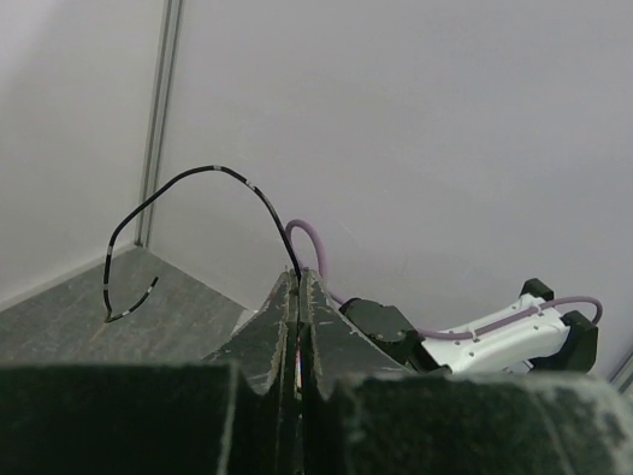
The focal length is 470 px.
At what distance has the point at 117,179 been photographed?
3.298 ft

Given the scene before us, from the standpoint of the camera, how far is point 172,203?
1.095 meters

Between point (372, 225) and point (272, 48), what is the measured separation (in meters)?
0.378

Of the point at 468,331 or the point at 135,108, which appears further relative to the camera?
the point at 135,108

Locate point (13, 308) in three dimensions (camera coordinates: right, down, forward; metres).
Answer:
(-0.558, 0.131, 0.854)

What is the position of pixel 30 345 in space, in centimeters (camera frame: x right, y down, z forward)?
(-49.1, 18.6, 79.8)

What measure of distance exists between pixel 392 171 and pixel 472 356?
1.376 ft

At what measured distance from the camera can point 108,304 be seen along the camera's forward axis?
36.72 inches

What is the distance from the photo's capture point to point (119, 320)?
906mm

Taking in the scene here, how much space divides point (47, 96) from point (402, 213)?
0.643 meters

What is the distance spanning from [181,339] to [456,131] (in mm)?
629

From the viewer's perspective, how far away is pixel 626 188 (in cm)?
69.3

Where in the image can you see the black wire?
(203, 168)

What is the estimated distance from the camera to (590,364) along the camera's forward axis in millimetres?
585

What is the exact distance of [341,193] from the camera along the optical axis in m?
0.900

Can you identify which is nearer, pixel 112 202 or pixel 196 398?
pixel 196 398

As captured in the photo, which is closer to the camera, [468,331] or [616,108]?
[468,331]

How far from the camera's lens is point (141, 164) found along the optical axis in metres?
1.050
